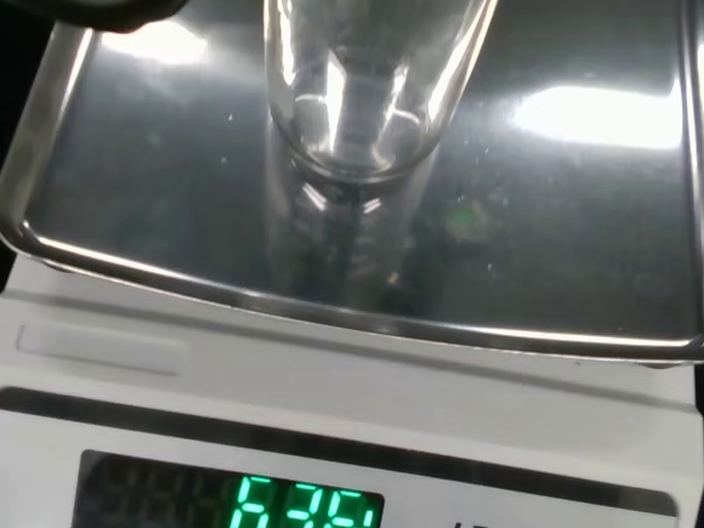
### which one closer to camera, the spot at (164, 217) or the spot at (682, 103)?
the spot at (164, 217)

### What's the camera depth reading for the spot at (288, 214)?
18.9 cm

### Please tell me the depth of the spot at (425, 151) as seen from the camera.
19.9 cm

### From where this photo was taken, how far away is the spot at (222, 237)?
18.5 cm

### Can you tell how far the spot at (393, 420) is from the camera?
19.0 cm

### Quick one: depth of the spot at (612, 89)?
21.3 cm

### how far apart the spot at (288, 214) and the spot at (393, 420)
6.0 cm

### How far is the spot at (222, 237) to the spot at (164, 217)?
1.5 cm

